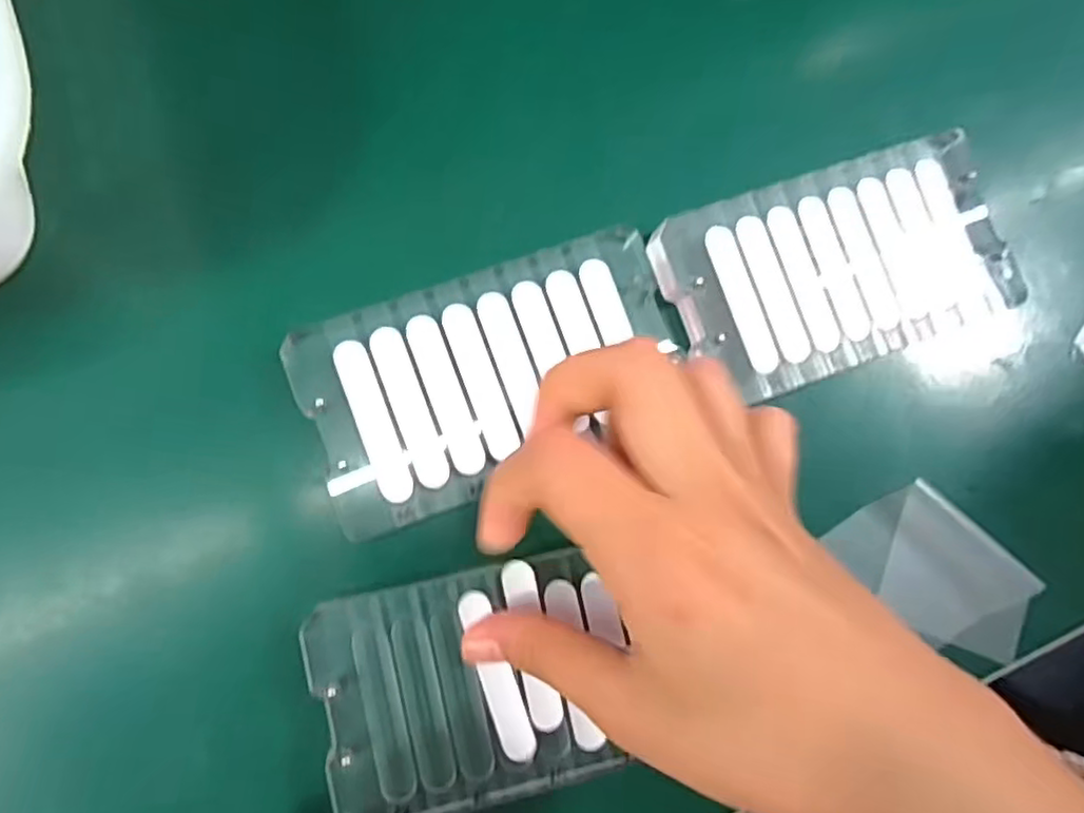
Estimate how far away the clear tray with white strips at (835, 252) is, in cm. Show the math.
Edge pixels: (680, 325), (988, 210)
Physical span: about 11.5 cm
Span in the image = sqrt((988 - 680)^2 + (325 - 210)^2) = 329 px
Focal length: about 700 px
Distance from the camera = focal length * physical span / span in the image = 700 * 11.5 / 329 = 24.5 cm
